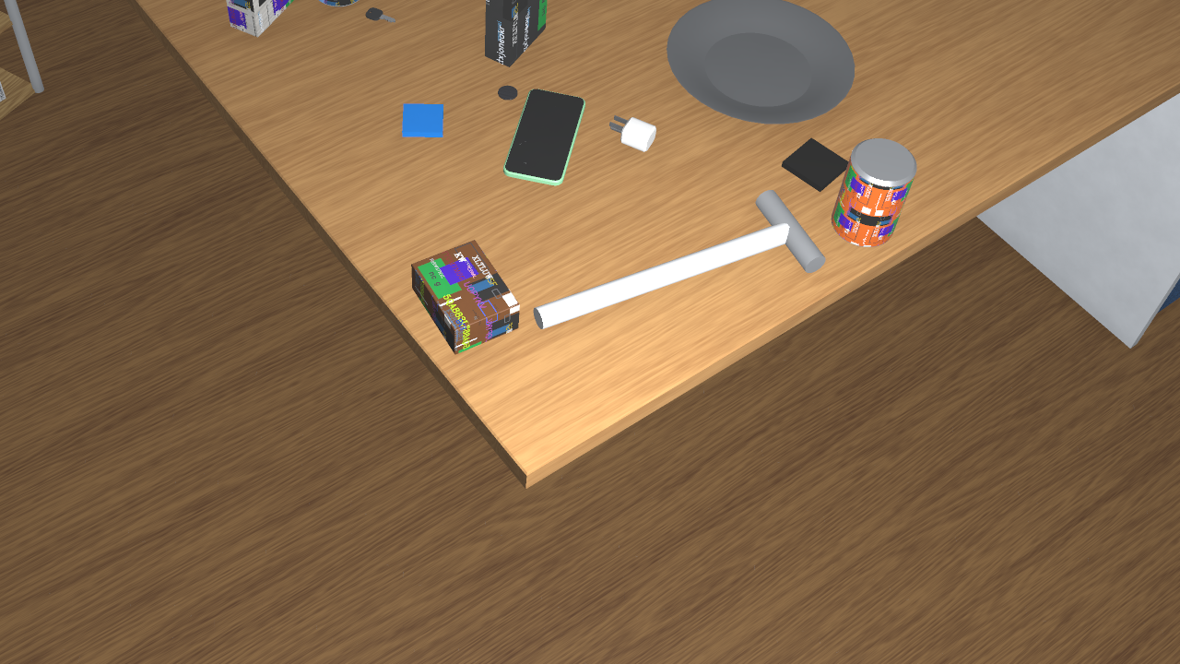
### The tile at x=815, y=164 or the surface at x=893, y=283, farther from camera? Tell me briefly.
That's the surface at x=893, y=283.

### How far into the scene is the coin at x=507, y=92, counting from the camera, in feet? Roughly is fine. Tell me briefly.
It's 6 ft away.

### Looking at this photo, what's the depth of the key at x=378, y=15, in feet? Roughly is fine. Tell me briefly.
Somewhere near 6 ft.

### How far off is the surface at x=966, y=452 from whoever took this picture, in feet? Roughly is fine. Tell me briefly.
About 8 ft.

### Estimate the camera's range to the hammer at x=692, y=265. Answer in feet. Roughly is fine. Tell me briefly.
Its depth is about 5 ft.

